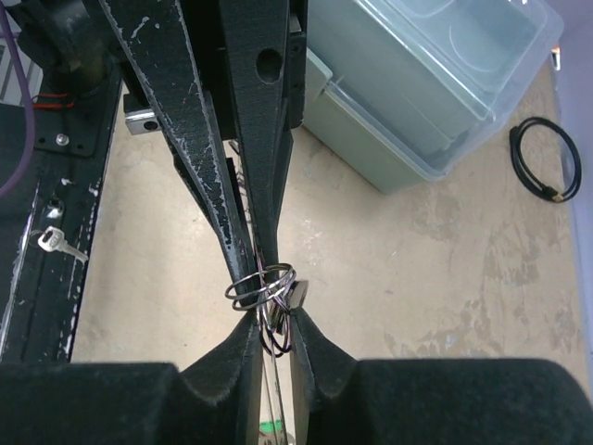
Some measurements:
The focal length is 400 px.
So how far away from us is the surface at (418, 142) in this picture? Roughly is fine. Reply in plain English.
18 inches from the camera.
Tell me the distance between the surface at (418, 142) and the surface at (33, 195). Roughly is fine. Reply in plain English.
approx 17 inches
Can you estimate how far the surface at (574, 139) is from the surface at (104, 24)? Roughly is fine. Reply in plain English.
About 32 inches apart.
